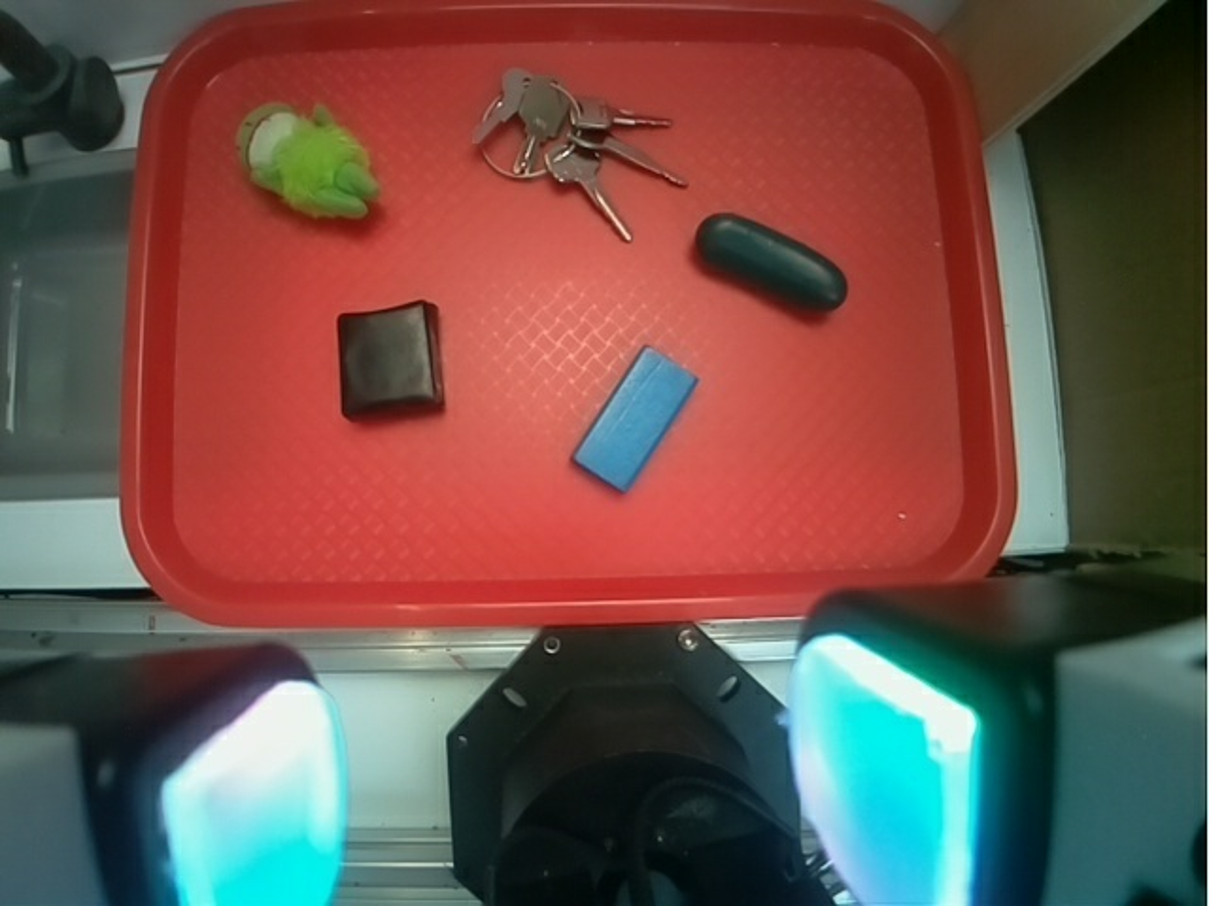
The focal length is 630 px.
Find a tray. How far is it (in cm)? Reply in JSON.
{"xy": [837, 452], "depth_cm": 29.7}
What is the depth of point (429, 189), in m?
0.30
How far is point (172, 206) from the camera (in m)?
0.29
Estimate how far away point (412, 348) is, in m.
0.28
